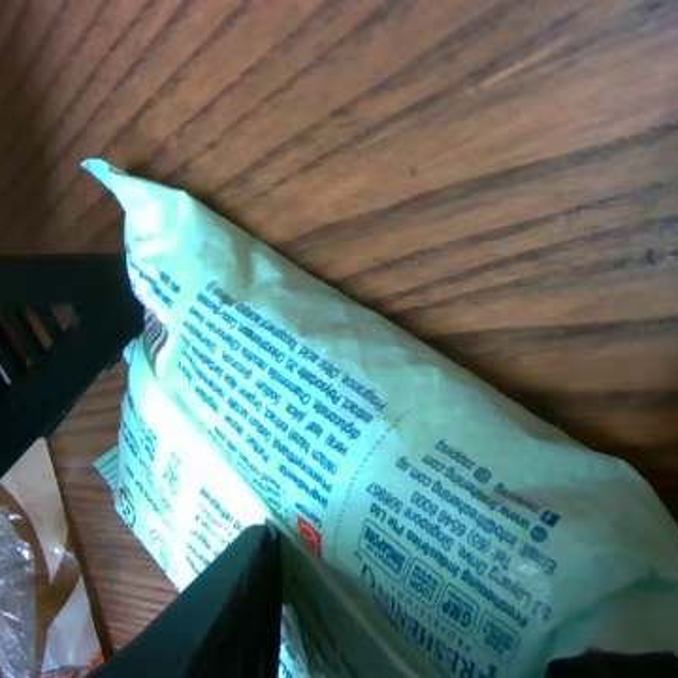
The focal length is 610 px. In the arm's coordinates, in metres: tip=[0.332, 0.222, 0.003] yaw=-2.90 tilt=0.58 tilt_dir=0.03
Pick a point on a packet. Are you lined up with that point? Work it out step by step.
Packet: pixel (496, 537)
Going straight down, the gripper lands at: (411, 560)
Gap right in the picture ≈ 0.018 m
Gap up in the picture ≈ 0.015 m
Picture right, in the arm's axes = (cos(yaw), sin(yaw)) = (cos(-2.90), sin(-2.90)) = (-0.971, -0.239)
Picture up, in the arm's axes = (-sin(yaw), cos(yaw)) = (0.239, -0.971)
Move = gap right · picture right + gap up · picture up = 0.018 · (-0.971, -0.239) + 0.015 · (0.239, -0.971) = (-0.014, -0.019) m
Goal = tip + move = (0.332, 0.222) + (-0.014, -0.019) = (0.318, 0.203) m
Distance to move = √((-0.014)² + (-0.019)²) = 0.024 m
Lined up (within 0.02 m)? 0.024 ≥ 0.02, so no
